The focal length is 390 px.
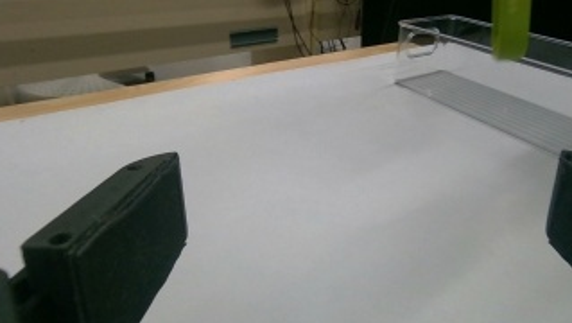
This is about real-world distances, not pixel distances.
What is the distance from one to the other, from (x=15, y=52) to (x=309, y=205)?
1328mm

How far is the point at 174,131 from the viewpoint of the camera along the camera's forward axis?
352 millimetres

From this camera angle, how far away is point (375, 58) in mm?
550

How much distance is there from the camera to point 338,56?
0.563 metres

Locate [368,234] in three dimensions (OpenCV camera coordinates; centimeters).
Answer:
(5.0, 4.4, 23.3)

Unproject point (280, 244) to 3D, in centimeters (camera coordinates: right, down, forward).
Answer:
(-0.2, 4.8, 22.7)

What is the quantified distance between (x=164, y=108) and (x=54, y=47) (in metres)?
1.110

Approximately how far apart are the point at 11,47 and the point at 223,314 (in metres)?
1.364

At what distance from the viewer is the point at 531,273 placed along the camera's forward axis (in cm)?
20.2

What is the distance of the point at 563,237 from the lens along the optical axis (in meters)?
0.084

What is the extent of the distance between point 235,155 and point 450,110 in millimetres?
231

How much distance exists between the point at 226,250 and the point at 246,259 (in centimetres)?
1.4

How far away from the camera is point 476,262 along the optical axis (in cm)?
21.1

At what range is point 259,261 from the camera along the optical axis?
0.711ft

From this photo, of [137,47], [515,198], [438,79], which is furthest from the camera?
[137,47]

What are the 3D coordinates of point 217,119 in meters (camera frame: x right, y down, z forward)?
(-0.063, -0.040, 0.374)

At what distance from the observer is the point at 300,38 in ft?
5.519

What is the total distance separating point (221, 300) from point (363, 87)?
321 mm

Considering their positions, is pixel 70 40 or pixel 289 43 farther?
pixel 289 43

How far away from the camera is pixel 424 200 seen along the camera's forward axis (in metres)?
0.261

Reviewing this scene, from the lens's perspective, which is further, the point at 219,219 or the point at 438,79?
the point at 438,79

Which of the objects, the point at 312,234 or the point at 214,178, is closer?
the point at 312,234

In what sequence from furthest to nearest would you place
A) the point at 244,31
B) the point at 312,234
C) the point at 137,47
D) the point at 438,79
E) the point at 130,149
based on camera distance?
the point at 244,31, the point at 137,47, the point at 438,79, the point at 130,149, the point at 312,234
